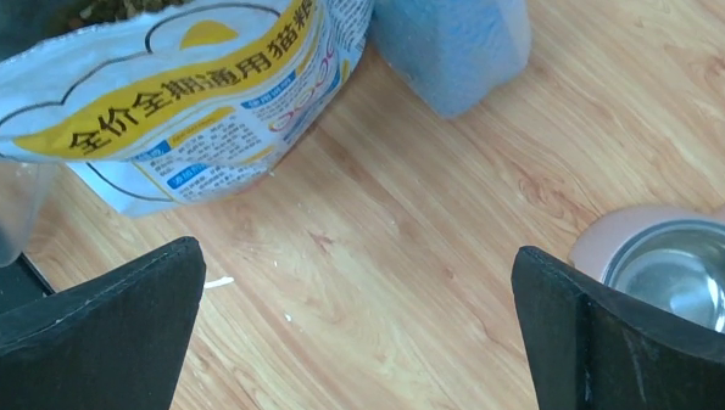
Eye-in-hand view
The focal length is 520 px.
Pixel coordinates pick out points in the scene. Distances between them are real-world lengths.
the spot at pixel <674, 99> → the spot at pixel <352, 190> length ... 11.3 in
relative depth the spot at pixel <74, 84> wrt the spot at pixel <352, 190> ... -9.6 in
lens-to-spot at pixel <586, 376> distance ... 3.8 in
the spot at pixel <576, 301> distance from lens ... 3.9 in
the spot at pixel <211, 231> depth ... 18.3 in
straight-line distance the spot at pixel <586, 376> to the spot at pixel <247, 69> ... 7.7 in
